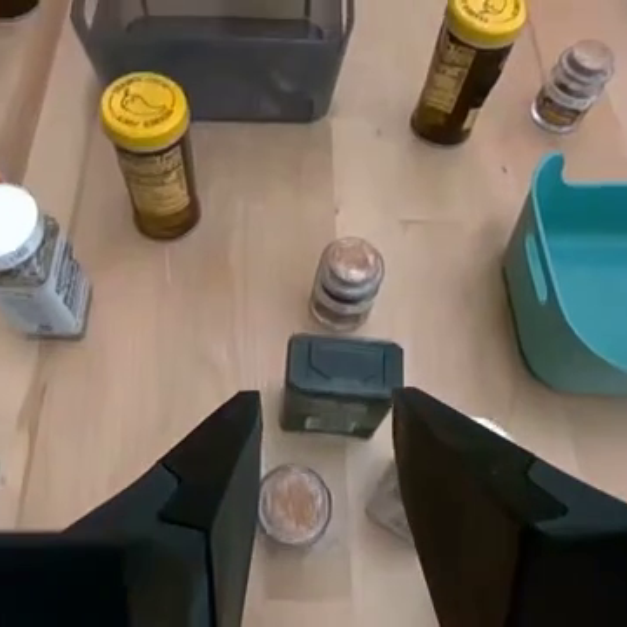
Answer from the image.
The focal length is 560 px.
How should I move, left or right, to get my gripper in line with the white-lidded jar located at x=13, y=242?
left
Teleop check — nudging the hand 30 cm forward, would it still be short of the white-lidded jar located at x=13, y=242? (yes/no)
no
